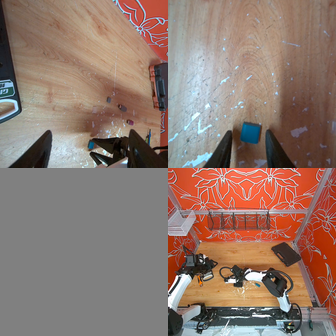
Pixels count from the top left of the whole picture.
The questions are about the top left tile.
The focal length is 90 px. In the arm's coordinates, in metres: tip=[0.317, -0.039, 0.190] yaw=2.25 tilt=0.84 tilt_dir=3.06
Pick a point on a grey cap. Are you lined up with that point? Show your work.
Grey cap: at (108, 99)
Going straight down, the gripper lands at: (48, 109)
Gap right in the picture ~ 0.207 m
Gap up in the picture ~ 0.013 m
Picture right, in the arm's axes = (cos(yaw), sin(yaw)) = (cos(2.25), sin(2.25)) = (-0.628, 0.778)
Picture up, in the arm's axes = (-sin(yaw), cos(yaw)) = (-0.778, -0.628)
Move = gap right * picture right + gap up * picture up = 0.207 * (-0.628, 0.778) + 0.013 * (-0.778, -0.628) = (-0.140, 0.153) m
New position = tip + move = (0.317, -0.039) + (-0.140, 0.153) = (0.177, 0.114) m
Distance to move = sqrt((-0.140)**2 + 0.153**2) = 0.207 m
Lined up (within 0.02 m)? 0.207 >= 0.02, so no
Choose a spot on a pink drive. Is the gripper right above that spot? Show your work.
Pink drive: at (130, 122)
Going straight down, the gripper lands at: (48, 109)
Gap right in the picture ~ 0.348 m
Gap up in the picture ~ -0.088 m
Picture right, in the arm's axes = (cos(yaw), sin(yaw)) = (cos(2.25), sin(2.25)) = (-0.628, 0.778)
Picture up, in the arm's axes = (-sin(yaw), cos(yaw)) = (-0.778, -0.628)
Move = gap right * picture right + gap up * picture up = 0.348 * (-0.628, 0.778) + (-0.088) * (-0.778, -0.628) = (-0.150, 0.326) m
New position = tip + move = (0.317, -0.039) + (-0.150, 0.326) = (0.167, 0.287) m
Distance to move = sqrt((-0.150)**2 + 0.326**2) = 0.359 m
Lined up (within 0.02 m)? 0.359 >= 0.02, so no
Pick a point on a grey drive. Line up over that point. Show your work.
Grey drive: at (123, 108)
Going straight down, the gripper lands at: (48, 109)
Gap right in the picture ~ 0.295 m
Gap up in the picture ~ -0.023 m
Picture right, in the arm's axes = (cos(yaw), sin(yaw)) = (cos(2.25), sin(2.25)) = (-0.628, 0.778)
Picture up, in the arm's axes = (-sin(yaw), cos(yaw)) = (-0.778, -0.628)
Move = gap right * picture right + gap up * picture up = 0.295 * (-0.628, 0.778) + (-0.023) * (-0.778, -0.628) = (-0.167, 0.244) m
New position = tip + move = (0.317, -0.039) + (-0.167, 0.244) = (0.150, 0.205) m
Distance to move = sqrt((-0.167)**2 + 0.244**2) = 0.296 m
Lined up already (within 0.02 m)? 0.296 >= 0.02, so no
